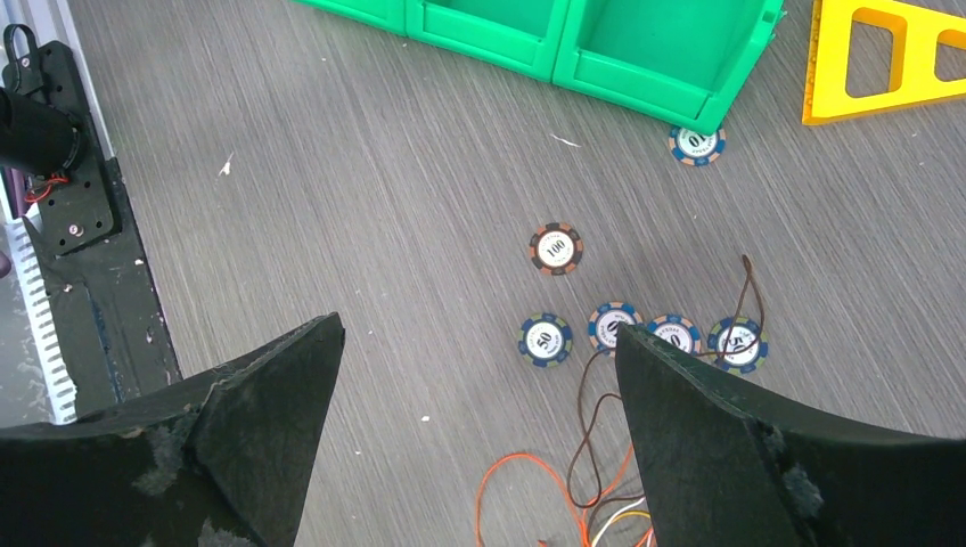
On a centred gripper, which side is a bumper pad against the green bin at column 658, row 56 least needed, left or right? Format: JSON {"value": "left"}
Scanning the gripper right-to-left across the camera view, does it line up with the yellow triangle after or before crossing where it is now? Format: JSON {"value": "before"}
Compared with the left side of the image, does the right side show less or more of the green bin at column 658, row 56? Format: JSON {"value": "more"}
